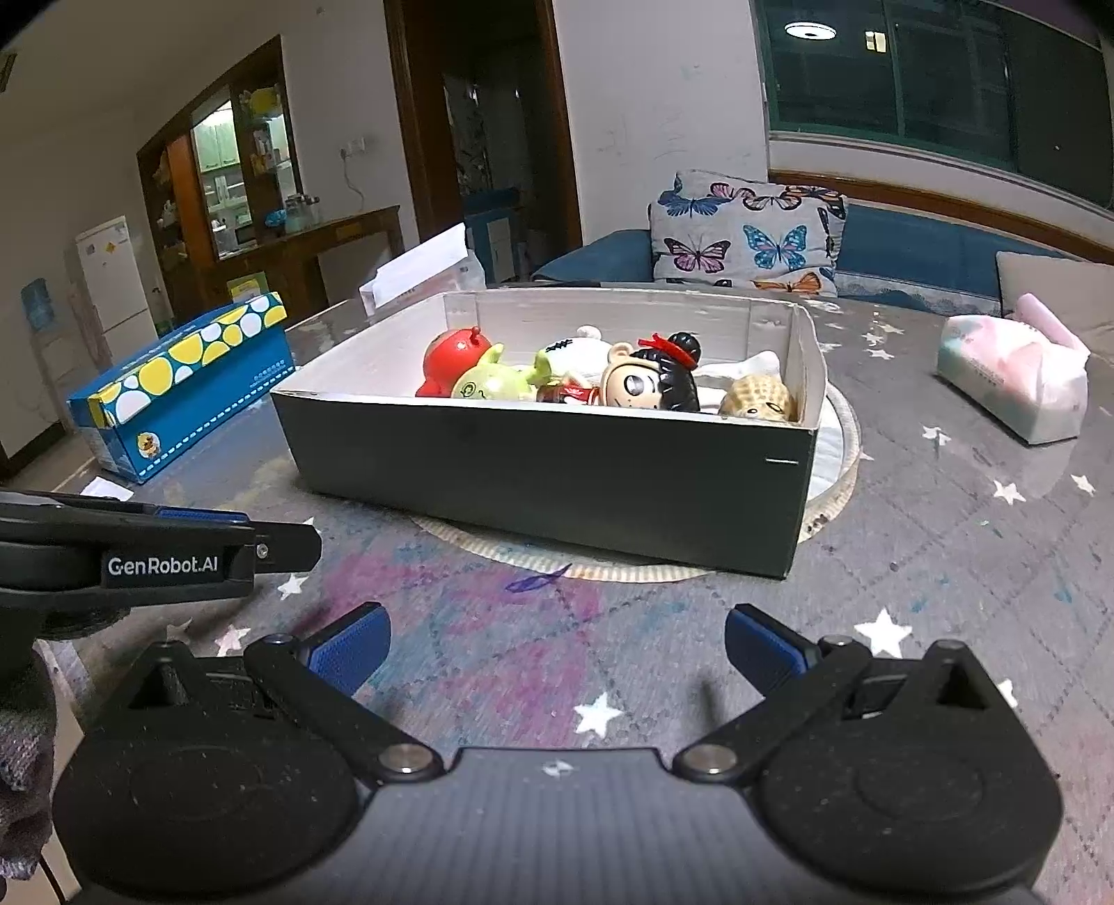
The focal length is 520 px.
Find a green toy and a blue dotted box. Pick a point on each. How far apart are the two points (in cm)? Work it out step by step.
Green toy: at (489, 381), depth ≈ 28.2 cm
Blue dotted box: at (152, 406), depth ≈ 35.0 cm
Offset in the image plane ≈ 31.8 cm
Depth offset = 35.0 − 28.2 = 6.8 cm
Total distance = √(offset in the image plane² + depth offset²) = √(31.8² + 6.8²) = 32.5 cm
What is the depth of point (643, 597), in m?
0.208
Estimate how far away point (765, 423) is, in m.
0.172
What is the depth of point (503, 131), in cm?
335.5
